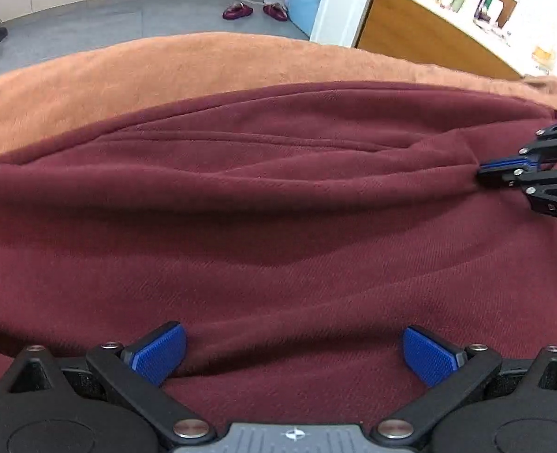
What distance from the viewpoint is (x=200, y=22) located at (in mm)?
1827

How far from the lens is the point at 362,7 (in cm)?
123.5

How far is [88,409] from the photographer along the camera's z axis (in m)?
0.060

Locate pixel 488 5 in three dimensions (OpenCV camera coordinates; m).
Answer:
(0.825, -0.905, 0.993)

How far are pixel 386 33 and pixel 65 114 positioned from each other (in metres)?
1.274

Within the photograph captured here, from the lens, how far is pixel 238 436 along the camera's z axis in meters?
0.059

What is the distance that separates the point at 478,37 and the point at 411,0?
0.310 meters

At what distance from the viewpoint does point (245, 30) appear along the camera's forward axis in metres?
1.832

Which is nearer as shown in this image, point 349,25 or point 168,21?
point 349,25

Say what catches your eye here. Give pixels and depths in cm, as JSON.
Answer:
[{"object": "orange blanket", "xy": [181, 64], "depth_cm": 29.5}, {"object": "blue bin", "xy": [304, 3], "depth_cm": 181.2}, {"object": "wooden counter", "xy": [424, 36], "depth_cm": 100.0}]

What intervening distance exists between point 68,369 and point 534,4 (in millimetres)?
1557

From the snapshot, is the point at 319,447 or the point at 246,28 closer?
the point at 319,447

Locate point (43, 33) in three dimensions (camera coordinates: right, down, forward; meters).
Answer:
(-1.553, -1.279, 1.620)

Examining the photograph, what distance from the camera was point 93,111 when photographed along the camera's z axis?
25.8cm

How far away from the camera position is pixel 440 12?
36.15 inches

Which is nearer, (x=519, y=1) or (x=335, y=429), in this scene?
(x=335, y=429)

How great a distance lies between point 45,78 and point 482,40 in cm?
111.2

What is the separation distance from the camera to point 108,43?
1.564 metres
